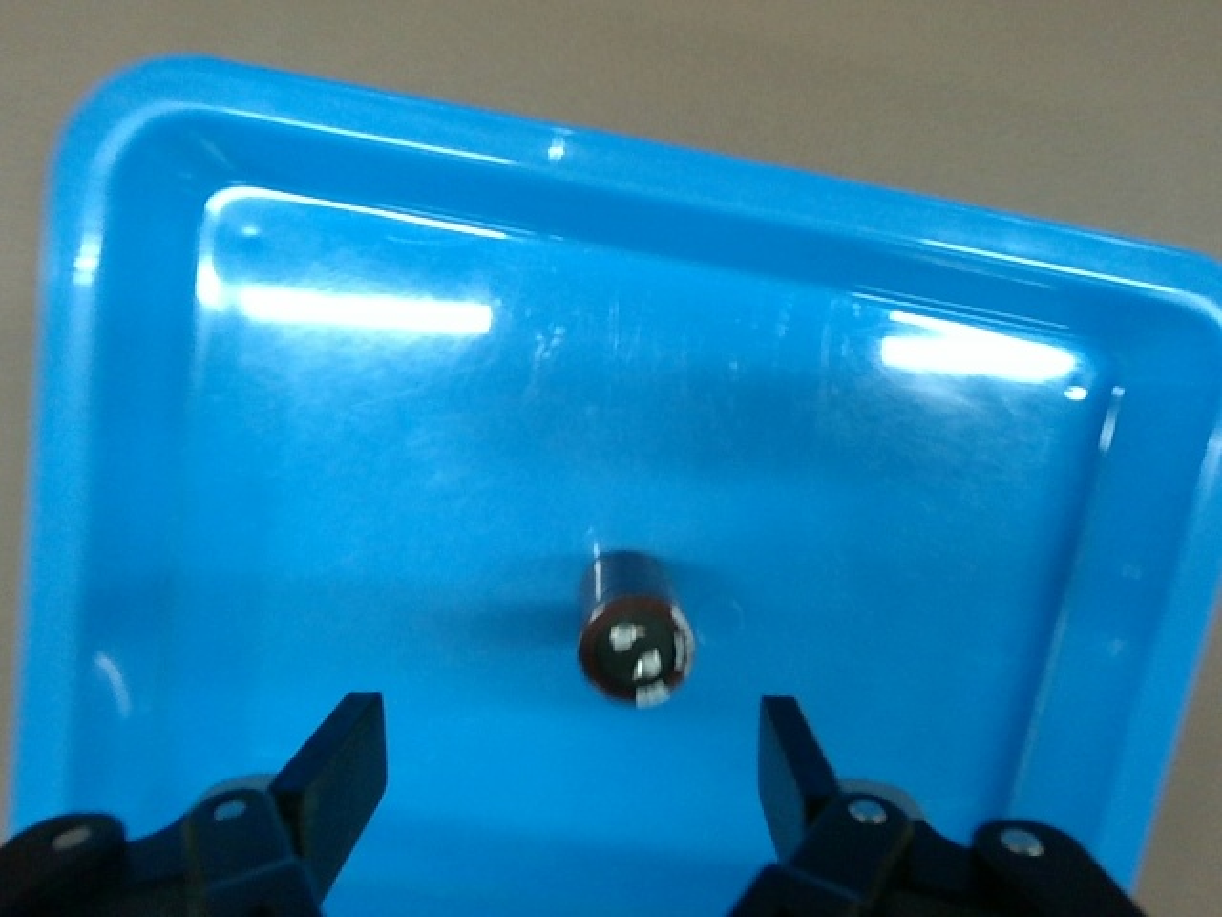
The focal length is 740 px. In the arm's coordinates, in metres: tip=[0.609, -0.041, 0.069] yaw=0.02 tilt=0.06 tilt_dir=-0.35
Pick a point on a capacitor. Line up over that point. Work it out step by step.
Capacitor: at (634, 648)
Spot straight below the gripper: (572, 638)
Gap right in the image ≈ 0.017 m
Gap up in the image ≈ 0.013 m
Image right, in the arm's axes = (cos(yaw), sin(yaw)) = (cos(0.02), sin(0.02)) = (1.000, 0.020)
Image up, in the arm's axes = (-sin(yaw), cos(yaw)) = (-0.020, 1.000)
Move = gap right × image right + gap up × image up = 0.017 × (1.000, 0.020) + 0.013 × (-0.020, 1.000) = (0.017, 0.013) m
Target = tip + move = (0.609, -0.041) + (0.017, 0.013) = (0.626, -0.028) m
Distance to move = √(0.017² + 0.013²) = 0.021 m
Already lined up (within 0.02 m)? 0.021 ≥ 0.02, so no
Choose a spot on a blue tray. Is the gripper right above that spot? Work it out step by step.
Blue tray: at (388, 354)
Spot straight below the gripper: (572, 638)
Gap right in the image ≈ -0.051 m
Gap up in the image ≈ 0.089 m
Image right, in the arm's axes = (cos(yaw), sin(yaw)) = (cos(0.02), sin(0.02)) = (1.000, 0.020)
Image up, in the arm's axes = (-sin(yaw), cos(yaw)) = (-0.020, 1.000)
Move = gap right × image right + gap up × image up = -0.051 × (1.000, 0.020) + 0.089 × (-0.020, 1.000) = (-0.053, 0.088) m
Target = tip + move = (0.609, -0.041) + (-0.053, 0.088) = (0.556, 0.047) m
Distance to move = √((-0.053)² + 0.088²) = 0.103 m
Lined up (within 0.02 m)? 0.103 ≥ 0.02, so no
